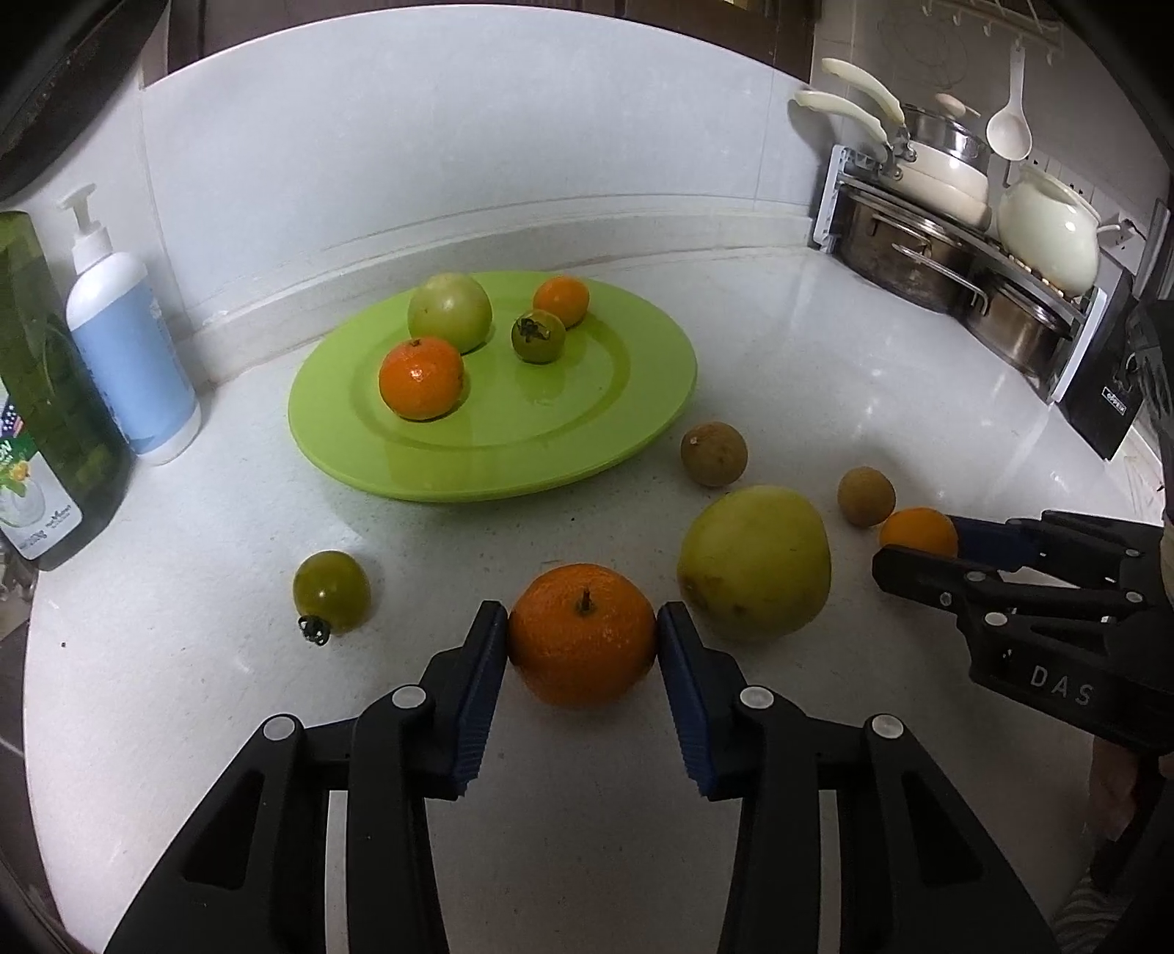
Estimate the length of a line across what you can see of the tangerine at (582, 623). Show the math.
Physical span ≈ 3.7 cm
Edges: (582, 563), (582, 706)
Apparent span = 706 - 563 = 143 px
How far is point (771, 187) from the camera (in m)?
0.43
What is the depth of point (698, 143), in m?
0.35
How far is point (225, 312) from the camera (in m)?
0.23
